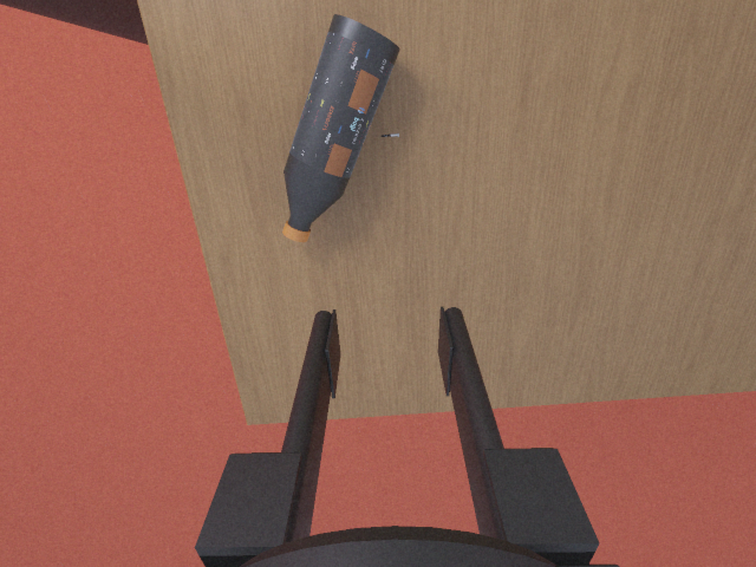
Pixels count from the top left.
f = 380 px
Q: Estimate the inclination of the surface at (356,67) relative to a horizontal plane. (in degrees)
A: Approx. 4 deg
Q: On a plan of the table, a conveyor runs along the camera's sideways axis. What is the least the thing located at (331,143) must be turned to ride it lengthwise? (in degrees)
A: Approx. 67 deg
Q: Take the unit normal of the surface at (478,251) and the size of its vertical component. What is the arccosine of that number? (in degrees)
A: Approx. 0 deg
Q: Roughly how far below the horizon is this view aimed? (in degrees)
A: Approx. 65 deg
